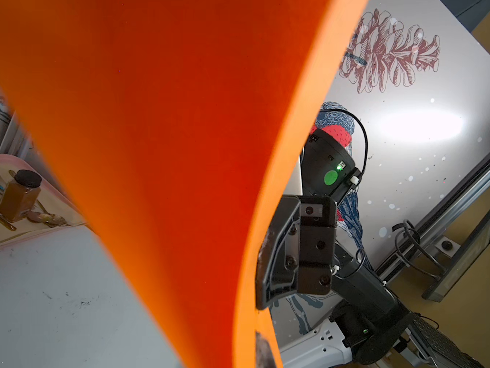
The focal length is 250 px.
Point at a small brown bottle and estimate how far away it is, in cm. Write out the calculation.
Pixel: (23, 190)
Edge pixels: (9, 221), (31, 171)
Apparent size = sqrt((31 - 9)^2 + (221 - 171)^2) = 55 px
Actual size ≈ 11.5 cm
Depth = focal length * actual size / apparent size = 250 * 11.5 / 55 = 52.3 cm
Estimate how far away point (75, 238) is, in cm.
62.8
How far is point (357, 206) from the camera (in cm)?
67.7
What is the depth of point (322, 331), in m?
0.445
